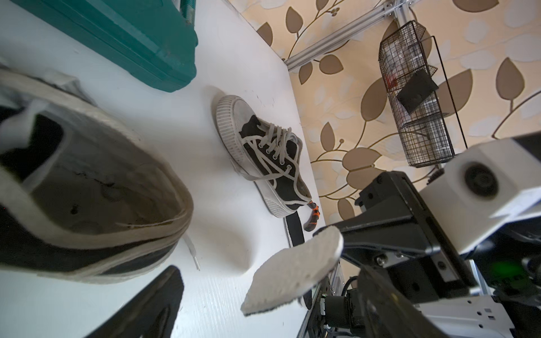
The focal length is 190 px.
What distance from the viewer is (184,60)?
201 millimetres

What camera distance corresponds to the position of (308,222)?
56.2cm

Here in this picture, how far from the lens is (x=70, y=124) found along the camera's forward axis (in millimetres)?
101

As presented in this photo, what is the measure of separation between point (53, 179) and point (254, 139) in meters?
0.220

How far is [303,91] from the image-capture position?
0.802 m

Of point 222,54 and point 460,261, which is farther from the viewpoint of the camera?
point 222,54

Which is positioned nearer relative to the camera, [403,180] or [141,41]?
[141,41]

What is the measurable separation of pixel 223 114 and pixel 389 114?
0.632 metres

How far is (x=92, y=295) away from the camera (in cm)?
13.8

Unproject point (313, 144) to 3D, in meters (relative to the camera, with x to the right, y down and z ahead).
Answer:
(0.186, -0.095, 0.796)

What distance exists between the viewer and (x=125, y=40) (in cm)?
16.3

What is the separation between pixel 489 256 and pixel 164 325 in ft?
1.001

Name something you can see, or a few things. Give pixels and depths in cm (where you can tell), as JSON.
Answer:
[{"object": "white underside", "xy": [295, 262]}, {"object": "shoe", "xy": [87, 190], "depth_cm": 13.3}]

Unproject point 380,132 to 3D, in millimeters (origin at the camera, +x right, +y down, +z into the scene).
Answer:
(401, -123, 682)

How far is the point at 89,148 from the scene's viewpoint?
0.414 ft

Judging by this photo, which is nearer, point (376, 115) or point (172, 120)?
point (172, 120)

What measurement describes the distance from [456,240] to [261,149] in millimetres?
240

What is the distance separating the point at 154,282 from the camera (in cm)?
8.0
